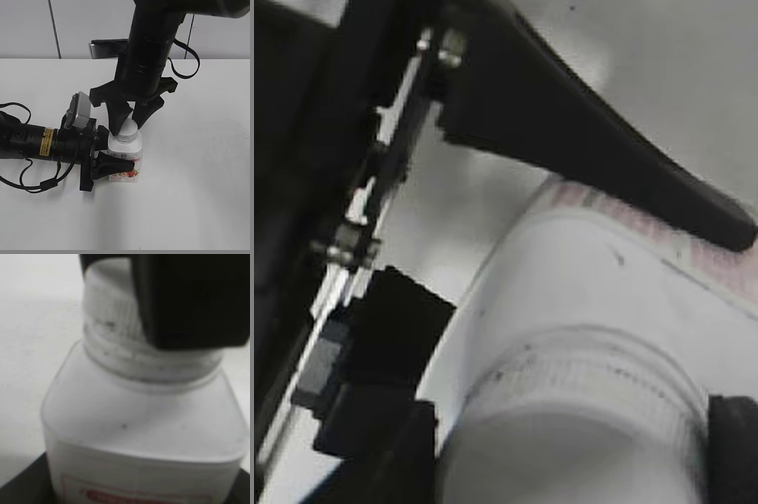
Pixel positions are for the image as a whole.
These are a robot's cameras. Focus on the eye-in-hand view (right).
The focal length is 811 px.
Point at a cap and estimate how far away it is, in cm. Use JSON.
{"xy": [569, 503], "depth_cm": 10.7}
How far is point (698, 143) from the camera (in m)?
0.21
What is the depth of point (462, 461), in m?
0.11
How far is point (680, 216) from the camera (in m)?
0.16
